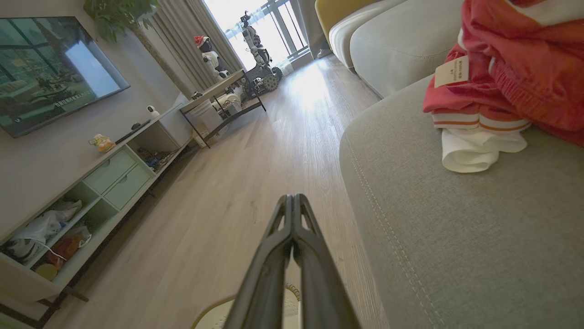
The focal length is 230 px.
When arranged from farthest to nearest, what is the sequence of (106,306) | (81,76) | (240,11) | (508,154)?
(240,11) → (81,76) → (106,306) → (508,154)

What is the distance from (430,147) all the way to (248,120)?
2267 millimetres

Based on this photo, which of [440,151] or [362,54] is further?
[362,54]

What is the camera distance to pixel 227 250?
2.907 ft

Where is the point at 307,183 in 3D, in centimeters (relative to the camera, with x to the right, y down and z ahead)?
(6.9, 8.9, 97.1)

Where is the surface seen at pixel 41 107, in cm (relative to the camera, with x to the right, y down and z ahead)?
(-171.3, -38.4, 148.0)

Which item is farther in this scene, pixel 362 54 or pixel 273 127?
pixel 273 127

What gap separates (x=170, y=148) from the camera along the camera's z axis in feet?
7.15

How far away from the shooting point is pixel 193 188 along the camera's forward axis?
164.8 cm

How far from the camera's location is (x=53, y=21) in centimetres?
175.2

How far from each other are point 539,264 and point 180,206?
1.63m

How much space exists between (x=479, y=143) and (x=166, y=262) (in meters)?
1.23

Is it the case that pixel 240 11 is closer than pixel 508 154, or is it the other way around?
pixel 508 154

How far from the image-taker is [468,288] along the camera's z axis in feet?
0.53

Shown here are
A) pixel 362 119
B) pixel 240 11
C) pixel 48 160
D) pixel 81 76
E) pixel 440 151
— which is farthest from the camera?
pixel 240 11

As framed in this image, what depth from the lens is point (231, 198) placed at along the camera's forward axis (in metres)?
1.21

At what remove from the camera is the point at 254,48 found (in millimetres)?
3016

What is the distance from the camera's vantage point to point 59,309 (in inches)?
48.15

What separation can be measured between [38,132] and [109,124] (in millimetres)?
524

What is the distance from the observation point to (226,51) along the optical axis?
3324 millimetres

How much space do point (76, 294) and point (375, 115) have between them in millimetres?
1643

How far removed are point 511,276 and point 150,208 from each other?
2071 mm

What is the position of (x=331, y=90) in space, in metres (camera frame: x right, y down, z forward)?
(0.325, -0.580, 1.799)
